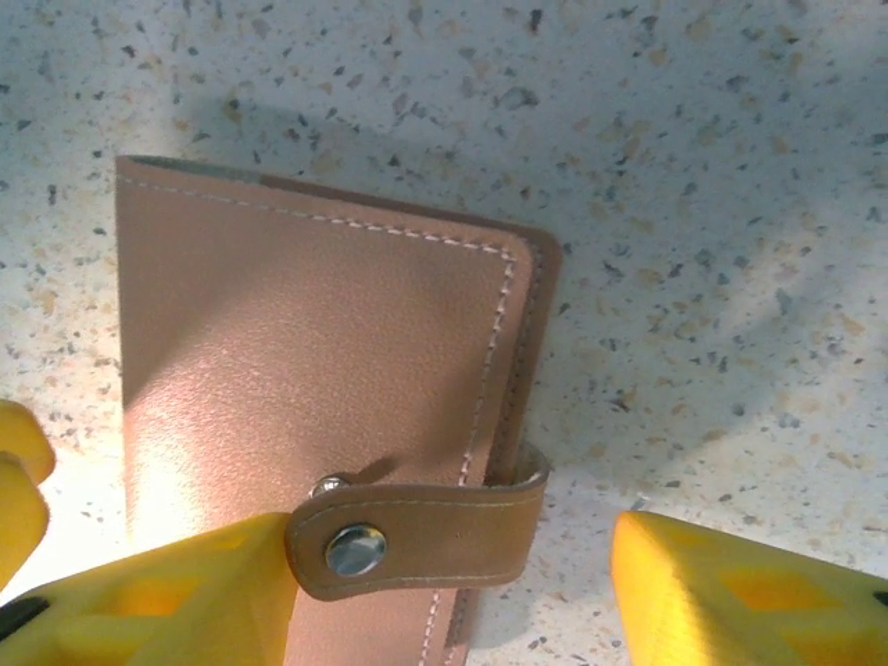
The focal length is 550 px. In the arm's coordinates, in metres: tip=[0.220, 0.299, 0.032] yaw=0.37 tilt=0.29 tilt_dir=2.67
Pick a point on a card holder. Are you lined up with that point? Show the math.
Card holder: pixel (315, 333)
Going straight down, the gripper lands at: (454, 540)
Error right in the image ≈ -0.023 m
Error up in the image ≈ 0.035 m
Image right, in the arm's axes = (cos(yaw), sin(yaw)) = (cos(0.37), sin(0.37)) = (0.932, 0.362)
Image up, in the arm's axes = (-sin(yaw), cos(yaw)) = (-0.362, 0.932)
Move = error right × image right + error up × image up = -0.023 × (0.932, 0.362) + 0.035 × (-0.362, 0.932) = (-0.034, 0.024) m
New position = tip + move = (0.220, 0.299) + (-0.034, 0.024) = (0.186, 0.323) m
Length of the move = √((-0.034)² + 0.024²) = 0.042 m
Lined up (within 0.02 m)? 0.042 ≥ 0.02, so no
